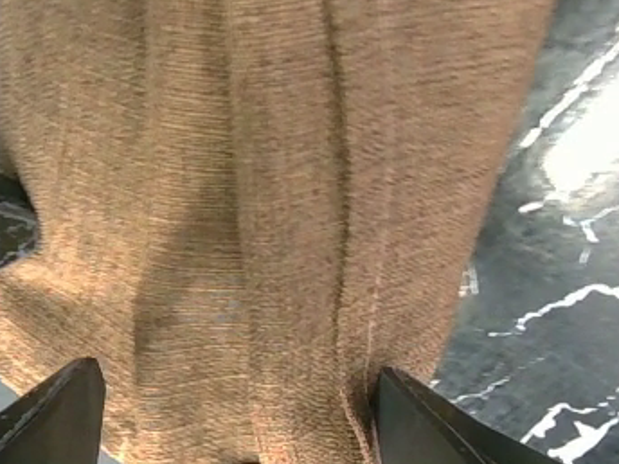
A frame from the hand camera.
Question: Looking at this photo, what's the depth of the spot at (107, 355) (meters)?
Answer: 0.154 meters from the camera.

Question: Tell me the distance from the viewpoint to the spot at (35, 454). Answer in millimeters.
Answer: I'd estimate 99 millimeters.

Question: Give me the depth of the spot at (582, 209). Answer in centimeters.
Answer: Somewhere near 16.4 centimeters.

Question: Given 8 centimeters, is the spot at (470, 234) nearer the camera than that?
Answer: No.

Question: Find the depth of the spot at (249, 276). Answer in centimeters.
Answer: Approximately 12.7 centimeters.

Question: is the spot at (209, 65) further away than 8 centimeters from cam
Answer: Yes.

